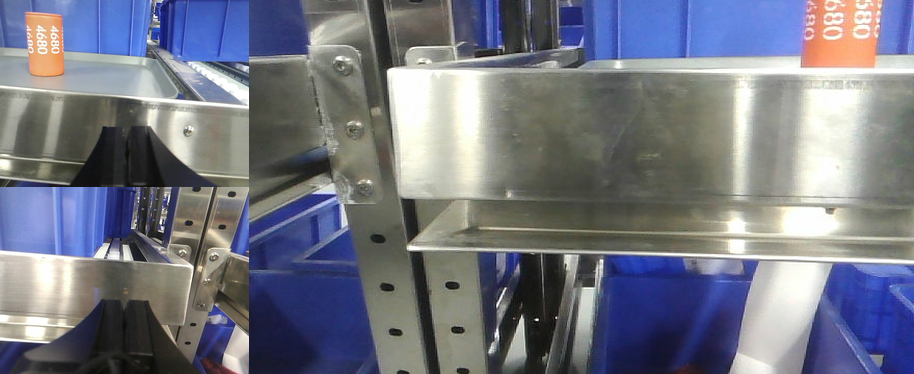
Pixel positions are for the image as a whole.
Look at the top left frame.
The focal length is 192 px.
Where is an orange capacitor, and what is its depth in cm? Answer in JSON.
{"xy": [44, 43], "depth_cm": 25.2}
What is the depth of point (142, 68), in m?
0.370
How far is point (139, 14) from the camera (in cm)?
39.0
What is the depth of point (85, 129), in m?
0.180
